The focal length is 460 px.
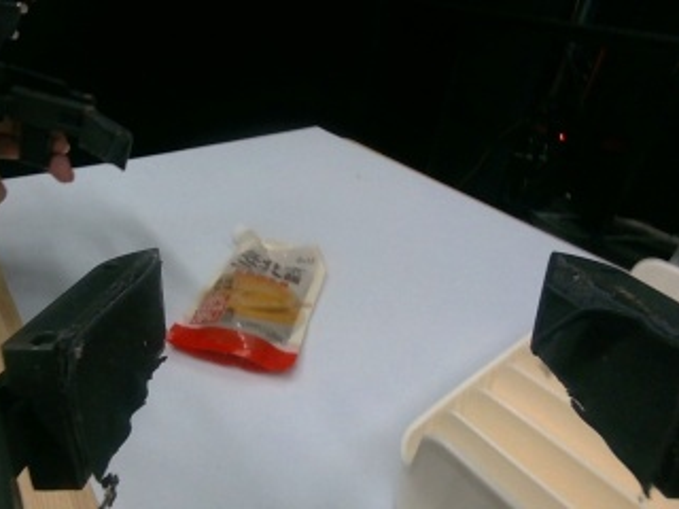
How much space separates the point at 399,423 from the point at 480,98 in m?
1.408

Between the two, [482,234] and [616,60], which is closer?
[482,234]

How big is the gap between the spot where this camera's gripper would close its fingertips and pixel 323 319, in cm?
26.0

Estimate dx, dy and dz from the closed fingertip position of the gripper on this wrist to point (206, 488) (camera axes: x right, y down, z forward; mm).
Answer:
(-71, 119, 128)

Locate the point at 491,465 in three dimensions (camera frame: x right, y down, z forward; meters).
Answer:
(0.069, 0.096, 0.216)

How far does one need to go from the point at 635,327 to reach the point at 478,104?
1.572 meters

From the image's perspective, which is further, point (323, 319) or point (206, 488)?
point (323, 319)

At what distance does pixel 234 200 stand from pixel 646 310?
48.4 cm

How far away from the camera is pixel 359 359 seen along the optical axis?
13.25 inches

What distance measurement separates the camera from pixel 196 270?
1.314ft

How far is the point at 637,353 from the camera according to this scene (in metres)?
0.072

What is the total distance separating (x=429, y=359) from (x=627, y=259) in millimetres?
1489

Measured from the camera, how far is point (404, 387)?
0.320 meters

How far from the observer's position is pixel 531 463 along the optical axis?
0.223 m

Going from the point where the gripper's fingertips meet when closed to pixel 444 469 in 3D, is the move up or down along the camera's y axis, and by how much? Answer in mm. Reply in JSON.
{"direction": "down", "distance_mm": 79}

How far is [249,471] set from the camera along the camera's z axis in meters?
0.252

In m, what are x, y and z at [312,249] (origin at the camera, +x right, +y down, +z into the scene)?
(-0.026, -0.005, 0.437)

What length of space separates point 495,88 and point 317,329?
136.9cm

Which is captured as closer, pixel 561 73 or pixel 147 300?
pixel 147 300

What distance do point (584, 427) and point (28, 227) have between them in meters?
0.475

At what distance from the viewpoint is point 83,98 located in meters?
0.294

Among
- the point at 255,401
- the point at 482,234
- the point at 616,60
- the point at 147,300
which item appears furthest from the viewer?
the point at 616,60

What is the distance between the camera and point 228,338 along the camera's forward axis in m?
0.310

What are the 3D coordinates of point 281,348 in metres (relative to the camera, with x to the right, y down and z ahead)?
(-0.041, 0.065, 0.318)

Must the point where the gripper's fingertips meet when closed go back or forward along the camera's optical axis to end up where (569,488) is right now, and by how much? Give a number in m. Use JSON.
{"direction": "forward", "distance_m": 0.099}

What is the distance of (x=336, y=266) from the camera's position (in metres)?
0.435

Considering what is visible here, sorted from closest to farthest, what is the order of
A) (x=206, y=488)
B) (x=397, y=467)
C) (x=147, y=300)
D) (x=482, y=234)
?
(x=147, y=300)
(x=206, y=488)
(x=397, y=467)
(x=482, y=234)
